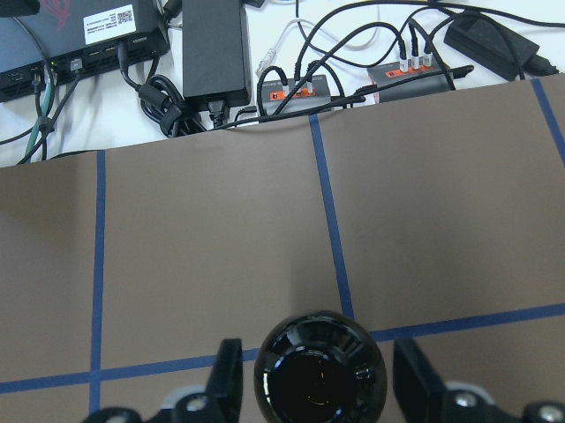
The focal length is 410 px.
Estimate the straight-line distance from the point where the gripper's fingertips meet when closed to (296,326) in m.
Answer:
0.058

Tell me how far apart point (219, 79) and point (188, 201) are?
0.608 feet

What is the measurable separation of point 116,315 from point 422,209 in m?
0.317

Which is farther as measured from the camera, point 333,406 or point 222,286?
point 222,286

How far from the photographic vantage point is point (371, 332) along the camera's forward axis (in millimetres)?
370

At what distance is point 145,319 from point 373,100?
0.367m

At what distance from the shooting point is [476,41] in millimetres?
512

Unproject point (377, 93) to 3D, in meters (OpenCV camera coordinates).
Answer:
(0.112, -0.144, 0.503)

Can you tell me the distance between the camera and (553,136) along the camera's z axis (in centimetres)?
41.6

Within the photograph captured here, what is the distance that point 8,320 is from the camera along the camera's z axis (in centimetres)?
40.5

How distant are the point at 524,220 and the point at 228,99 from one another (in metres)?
0.368

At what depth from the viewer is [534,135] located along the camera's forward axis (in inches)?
16.45

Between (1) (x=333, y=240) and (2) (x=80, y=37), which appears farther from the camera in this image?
(2) (x=80, y=37)

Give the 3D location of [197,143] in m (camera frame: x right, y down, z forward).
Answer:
(-0.099, -0.075, 0.453)

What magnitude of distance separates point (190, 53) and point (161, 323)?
0.354 metres

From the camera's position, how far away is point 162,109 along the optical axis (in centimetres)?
52.0

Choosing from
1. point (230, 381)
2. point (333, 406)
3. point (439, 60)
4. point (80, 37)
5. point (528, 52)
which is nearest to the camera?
point (230, 381)

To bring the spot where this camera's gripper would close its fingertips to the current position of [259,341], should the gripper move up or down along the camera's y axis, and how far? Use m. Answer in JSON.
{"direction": "down", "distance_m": 0.062}

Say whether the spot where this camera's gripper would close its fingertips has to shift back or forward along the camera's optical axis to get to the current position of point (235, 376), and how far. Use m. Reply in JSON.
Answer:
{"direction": "back", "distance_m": 0.025}

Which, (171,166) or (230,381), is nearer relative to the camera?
(230,381)

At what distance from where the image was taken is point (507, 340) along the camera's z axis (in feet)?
1.169

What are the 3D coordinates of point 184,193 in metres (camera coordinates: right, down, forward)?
(-0.109, -0.018, 0.434)

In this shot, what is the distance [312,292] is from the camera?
1.269ft

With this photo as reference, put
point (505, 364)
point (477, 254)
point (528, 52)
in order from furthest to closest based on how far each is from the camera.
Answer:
point (528, 52) → point (477, 254) → point (505, 364)

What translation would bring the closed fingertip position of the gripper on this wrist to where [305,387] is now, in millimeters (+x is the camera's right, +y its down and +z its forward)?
(-2, 29, 41)

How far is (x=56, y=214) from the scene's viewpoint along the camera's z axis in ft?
1.443

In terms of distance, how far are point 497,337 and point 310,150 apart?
251 mm
